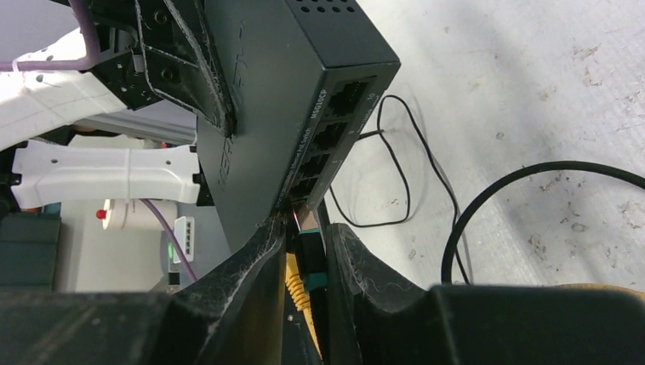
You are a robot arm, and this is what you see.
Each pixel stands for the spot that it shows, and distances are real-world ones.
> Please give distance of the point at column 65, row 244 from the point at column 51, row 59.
Around 88.3 in.
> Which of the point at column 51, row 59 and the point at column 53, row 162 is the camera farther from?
The point at column 53, row 162 is the more distant one.
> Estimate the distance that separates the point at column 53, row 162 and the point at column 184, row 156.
That's roughly 5.6 in.
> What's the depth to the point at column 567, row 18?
About 12.0 in from the camera.
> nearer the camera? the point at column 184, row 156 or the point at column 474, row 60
Should be the point at column 474, row 60.
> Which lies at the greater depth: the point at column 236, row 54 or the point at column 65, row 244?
The point at column 65, row 244, it's more distant.
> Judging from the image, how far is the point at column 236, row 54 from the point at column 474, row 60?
approx 11.7 in
